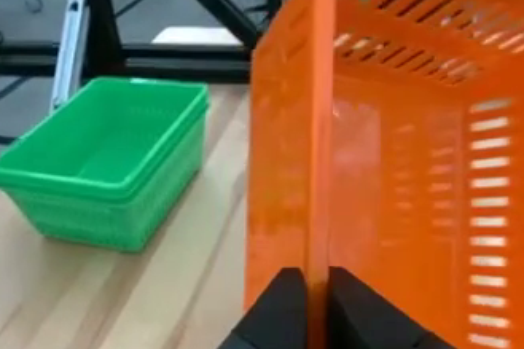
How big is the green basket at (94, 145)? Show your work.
True span ≈ 14.5 cm
Opposite edges: (7, 151), (197, 171)
Span in pixels = √((197 − 7)² + (171 − 151)²) = 191 px
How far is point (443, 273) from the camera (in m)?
0.195
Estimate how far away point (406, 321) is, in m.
0.079
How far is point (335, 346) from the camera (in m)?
0.087
